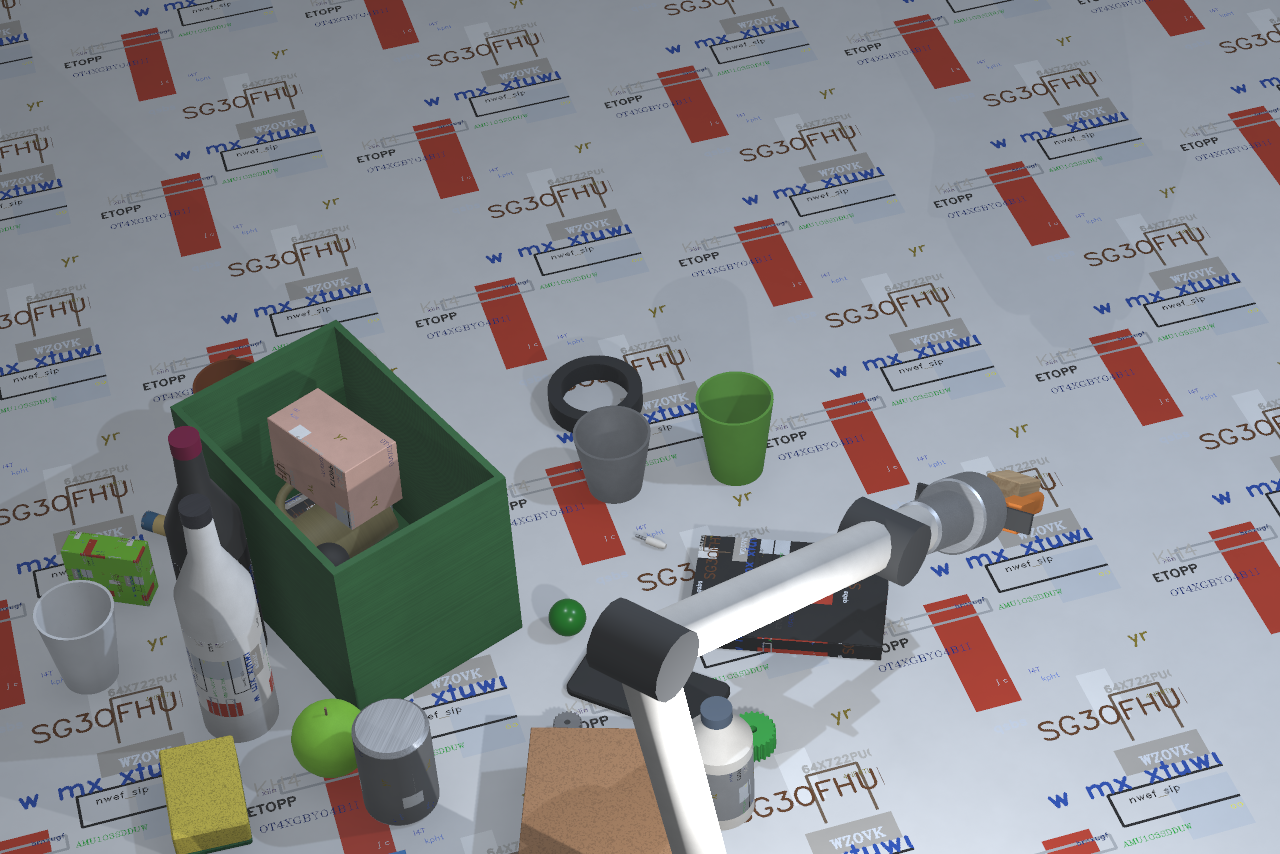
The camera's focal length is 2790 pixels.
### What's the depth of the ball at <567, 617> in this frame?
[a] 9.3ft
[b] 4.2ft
[a] 9.3ft

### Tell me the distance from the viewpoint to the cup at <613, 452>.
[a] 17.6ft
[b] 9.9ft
[b] 9.9ft

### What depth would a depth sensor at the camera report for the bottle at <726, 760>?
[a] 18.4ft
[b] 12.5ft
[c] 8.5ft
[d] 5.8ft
[c] 8.5ft

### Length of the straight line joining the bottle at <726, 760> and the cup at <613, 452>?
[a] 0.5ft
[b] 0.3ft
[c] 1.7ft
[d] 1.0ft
[c] 1.7ft

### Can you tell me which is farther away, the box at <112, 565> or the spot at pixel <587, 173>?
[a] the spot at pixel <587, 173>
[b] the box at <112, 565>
[a] the spot at pixel <587, 173>

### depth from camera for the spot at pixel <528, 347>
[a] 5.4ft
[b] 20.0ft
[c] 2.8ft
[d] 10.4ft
[d] 10.4ft

